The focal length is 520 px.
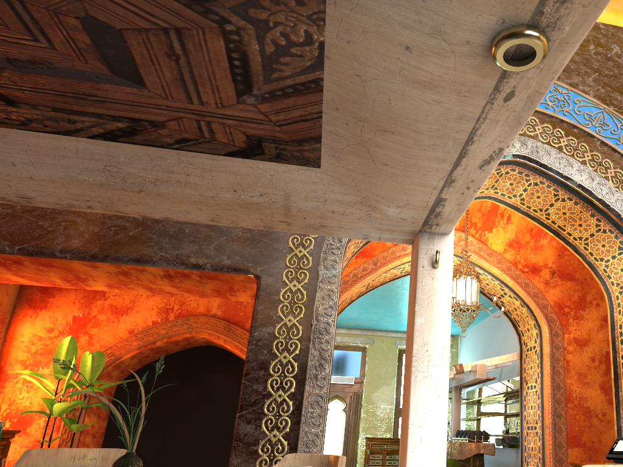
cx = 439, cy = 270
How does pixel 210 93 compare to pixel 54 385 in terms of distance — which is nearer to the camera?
pixel 210 93

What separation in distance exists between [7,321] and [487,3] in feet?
27.6

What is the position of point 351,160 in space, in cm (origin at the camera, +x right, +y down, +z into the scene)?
(-41, -52, 245)

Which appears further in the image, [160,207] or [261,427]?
[261,427]

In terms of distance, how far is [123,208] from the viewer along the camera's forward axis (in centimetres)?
291

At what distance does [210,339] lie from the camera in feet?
25.6

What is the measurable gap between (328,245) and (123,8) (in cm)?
348

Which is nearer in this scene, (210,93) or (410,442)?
(210,93)

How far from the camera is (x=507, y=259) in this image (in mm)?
9148

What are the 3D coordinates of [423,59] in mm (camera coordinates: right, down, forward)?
(-54, -700, 1721)

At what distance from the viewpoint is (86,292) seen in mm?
7503

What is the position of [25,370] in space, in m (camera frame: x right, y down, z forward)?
(-5.57, 1.35, 7.06)

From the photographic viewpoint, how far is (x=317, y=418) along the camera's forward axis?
15.1 ft

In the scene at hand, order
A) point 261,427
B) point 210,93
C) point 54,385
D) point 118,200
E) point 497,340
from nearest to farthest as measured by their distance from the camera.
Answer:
1. point 210,93
2. point 118,200
3. point 261,427
4. point 54,385
5. point 497,340

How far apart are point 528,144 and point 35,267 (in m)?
5.11

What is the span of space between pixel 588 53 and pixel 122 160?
5.88 meters

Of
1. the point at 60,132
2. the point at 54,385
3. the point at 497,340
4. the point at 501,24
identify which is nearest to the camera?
the point at 501,24

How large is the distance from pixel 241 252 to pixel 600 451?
660 centimetres

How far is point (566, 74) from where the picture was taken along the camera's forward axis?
21.4 feet

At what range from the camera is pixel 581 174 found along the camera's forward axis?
19.6 ft

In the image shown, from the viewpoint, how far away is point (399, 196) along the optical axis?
8.76 feet

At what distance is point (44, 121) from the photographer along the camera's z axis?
228cm

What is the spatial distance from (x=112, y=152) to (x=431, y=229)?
5.49ft
